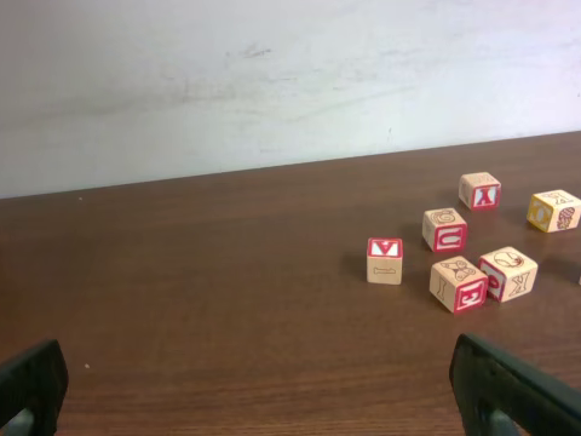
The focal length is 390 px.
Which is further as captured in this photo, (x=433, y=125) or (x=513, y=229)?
(x=433, y=125)

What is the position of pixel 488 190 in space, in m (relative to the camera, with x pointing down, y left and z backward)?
(-0.030, -0.217, -0.449)

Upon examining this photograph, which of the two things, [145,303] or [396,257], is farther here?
[145,303]

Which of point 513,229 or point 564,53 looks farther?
point 564,53

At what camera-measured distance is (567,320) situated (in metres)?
0.316

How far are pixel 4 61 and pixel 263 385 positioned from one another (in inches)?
23.38

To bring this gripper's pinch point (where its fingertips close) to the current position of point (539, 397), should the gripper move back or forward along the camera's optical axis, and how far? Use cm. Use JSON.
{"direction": "back", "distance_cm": 2.5}

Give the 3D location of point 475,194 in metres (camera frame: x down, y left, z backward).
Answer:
(-0.026, -0.204, -0.452)

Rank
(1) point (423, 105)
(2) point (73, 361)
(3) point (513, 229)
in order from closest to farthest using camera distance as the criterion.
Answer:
(2) point (73, 361) → (3) point (513, 229) → (1) point (423, 105)

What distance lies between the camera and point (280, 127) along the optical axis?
1.996 ft

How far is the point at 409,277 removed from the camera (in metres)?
0.375

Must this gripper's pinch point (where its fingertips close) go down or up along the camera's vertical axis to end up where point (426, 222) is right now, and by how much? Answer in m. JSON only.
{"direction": "up", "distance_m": 0.030}

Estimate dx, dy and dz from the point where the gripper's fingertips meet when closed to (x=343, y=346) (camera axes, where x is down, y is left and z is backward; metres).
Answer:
(0.067, -0.049, -0.217)

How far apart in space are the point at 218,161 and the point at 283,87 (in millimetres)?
157

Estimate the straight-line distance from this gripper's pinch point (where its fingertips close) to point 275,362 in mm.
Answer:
224

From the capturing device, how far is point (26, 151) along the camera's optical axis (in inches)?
24.23

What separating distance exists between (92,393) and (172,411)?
0.072 metres

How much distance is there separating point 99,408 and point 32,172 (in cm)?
51.3

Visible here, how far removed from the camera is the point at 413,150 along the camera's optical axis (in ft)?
2.060

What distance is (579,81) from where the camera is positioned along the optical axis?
0.587 m

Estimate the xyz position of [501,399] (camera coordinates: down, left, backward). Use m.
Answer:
(0.035, -0.041, -0.078)

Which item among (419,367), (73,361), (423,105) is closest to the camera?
(419,367)

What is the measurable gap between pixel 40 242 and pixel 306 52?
0.450 meters

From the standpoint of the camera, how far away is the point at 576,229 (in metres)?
0.412

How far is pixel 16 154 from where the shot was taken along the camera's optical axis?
61.7cm

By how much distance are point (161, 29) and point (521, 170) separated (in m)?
0.519

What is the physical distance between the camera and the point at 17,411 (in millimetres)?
72
